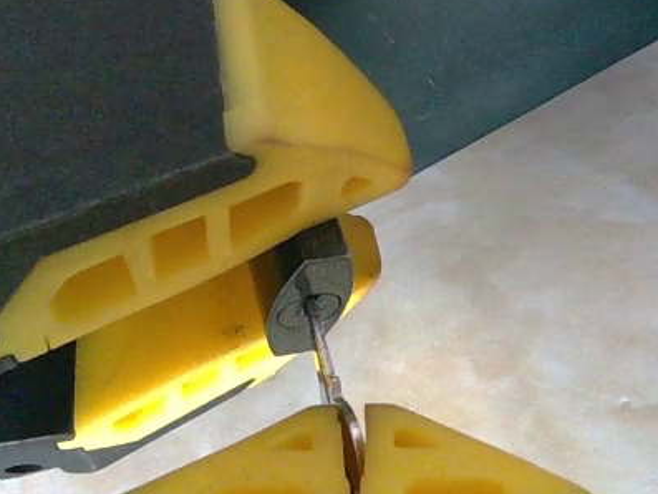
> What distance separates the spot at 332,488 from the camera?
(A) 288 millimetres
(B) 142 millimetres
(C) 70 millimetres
(C) 70 millimetres
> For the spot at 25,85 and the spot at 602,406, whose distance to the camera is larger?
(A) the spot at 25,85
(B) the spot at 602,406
(B) the spot at 602,406
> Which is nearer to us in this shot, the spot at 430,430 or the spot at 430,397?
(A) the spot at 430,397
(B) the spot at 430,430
(B) the spot at 430,430
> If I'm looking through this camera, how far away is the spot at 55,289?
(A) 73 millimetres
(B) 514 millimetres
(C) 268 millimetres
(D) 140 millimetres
(A) 73 millimetres
